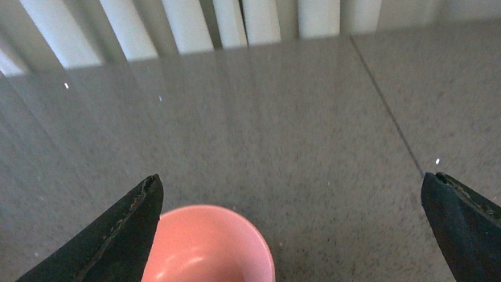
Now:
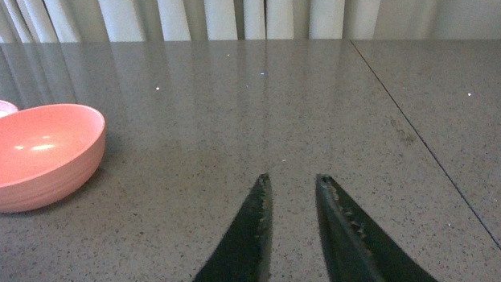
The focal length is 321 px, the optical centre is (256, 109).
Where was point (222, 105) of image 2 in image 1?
[197, 186]
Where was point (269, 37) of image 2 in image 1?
[252, 41]
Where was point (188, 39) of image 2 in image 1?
[155, 56]
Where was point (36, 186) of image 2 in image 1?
out of view
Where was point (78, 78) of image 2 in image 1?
[25, 146]
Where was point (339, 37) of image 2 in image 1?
[336, 32]
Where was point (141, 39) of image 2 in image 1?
[98, 63]
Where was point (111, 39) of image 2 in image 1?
[65, 67]
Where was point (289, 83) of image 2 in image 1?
[278, 131]
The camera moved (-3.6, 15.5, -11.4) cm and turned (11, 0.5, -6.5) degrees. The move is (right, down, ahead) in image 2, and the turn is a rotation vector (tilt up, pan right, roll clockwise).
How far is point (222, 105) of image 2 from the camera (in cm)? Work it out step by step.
Match in image 1: (197, 186)
Lens distortion: small
Corrected for the turn = (197, 186) rotated by (-11, -0.5, 6.5) degrees = (178, 247)
Parallax in y = 247 − 105 = 142 px
Pixels from centre = 247 − 109 = 138 px
Depth = (focal length × move down − pixels from centre × move ahead) ÷ parallax = (321 × 15.5 − 138 × (-11.4)) ÷ 142 = (4975.5 − (-1573.2)) ÷ 142 = 6548.7 ÷ 142 = 46.1 cm
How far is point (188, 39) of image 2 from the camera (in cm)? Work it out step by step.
Match in image 1: (155, 56)
Lens distortion: small
Corrected for the turn = (155, 56) rotated by (-11, -0.5, 6.5) degrees = (157, 107)
Parallax in y = 107 − 39 = 68 px
Pixels from centre = 107 − 109 = -2 px
Depth = (focal length × move down − pixels from centre × move ahead) ÷ parallax = (321 × 15.5 − (-2) × (-11.4)) ÷ 68 = (4975.5 − 22.8) ÷ 68 = 4952.7 ÷ 68 = 72.8 cm
